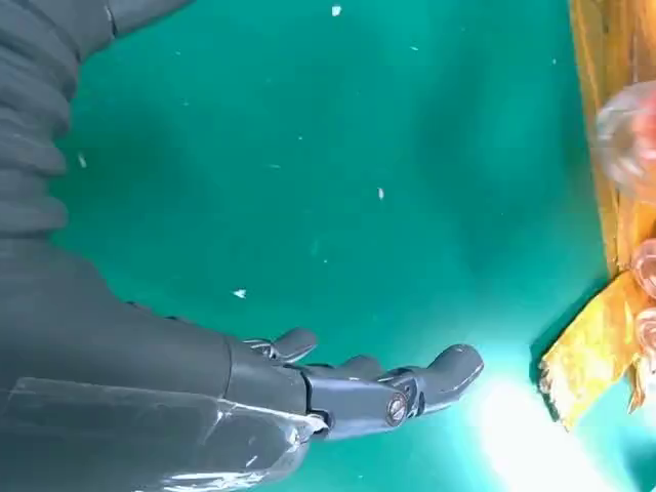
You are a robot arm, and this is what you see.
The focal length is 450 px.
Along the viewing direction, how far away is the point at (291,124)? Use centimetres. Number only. 19.9
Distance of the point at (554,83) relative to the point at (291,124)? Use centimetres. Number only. 17.4
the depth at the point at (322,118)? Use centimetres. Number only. 20.4
